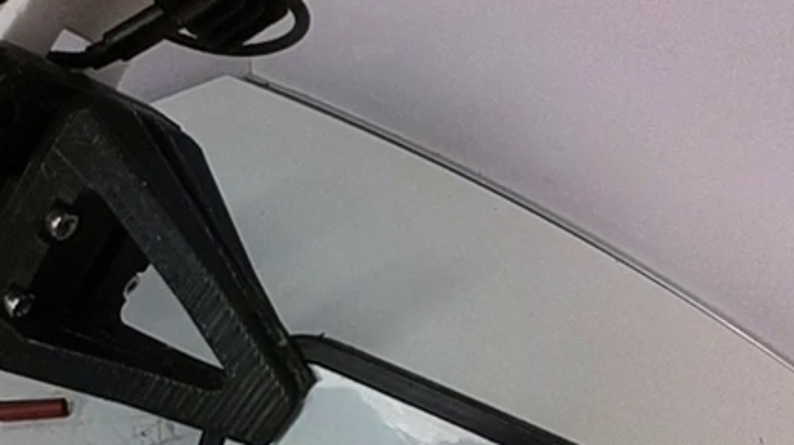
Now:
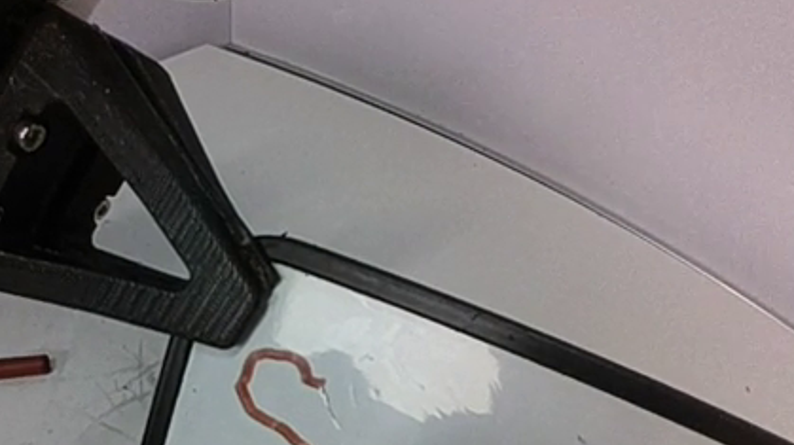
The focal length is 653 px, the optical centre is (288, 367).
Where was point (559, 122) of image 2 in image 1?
[580, 165]
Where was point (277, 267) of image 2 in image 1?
[313, 369]
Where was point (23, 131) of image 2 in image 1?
[56, 220]
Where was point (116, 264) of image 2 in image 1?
[147, 349]
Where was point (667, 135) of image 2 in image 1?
[687, 181]
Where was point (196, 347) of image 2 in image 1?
[229, 443]
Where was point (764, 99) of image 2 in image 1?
[785, 147]
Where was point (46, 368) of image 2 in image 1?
[64, 411]
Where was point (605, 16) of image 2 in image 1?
[628, 60]
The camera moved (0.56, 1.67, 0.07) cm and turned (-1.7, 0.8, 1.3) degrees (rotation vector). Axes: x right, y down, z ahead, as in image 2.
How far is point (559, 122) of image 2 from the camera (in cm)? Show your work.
In image 1: (580, 165)
Lens distortion: too large to triangulate
Depth by eye ≈ 50.6 cm
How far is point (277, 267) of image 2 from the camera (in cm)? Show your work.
In image 1: (313, 369)
Lens distortion: small
Corrected for the turn = (313, 369) rotated by (1.7, -0.8, -1.3) degrees = (304, 349)
Shift in y = 349 − 267 = 82 px
Pixels from centre = 349 − 367 = -18 px
Depth = (focal length × move down − pixels from centre × move ahead) ÷ shift = (653 × 1.67 − (-18) × 0.07) ÷ 82 = (1090.51 − (-1.26)) ÷ 82 = 1091.77 ÷ 82 = 13.3 cm
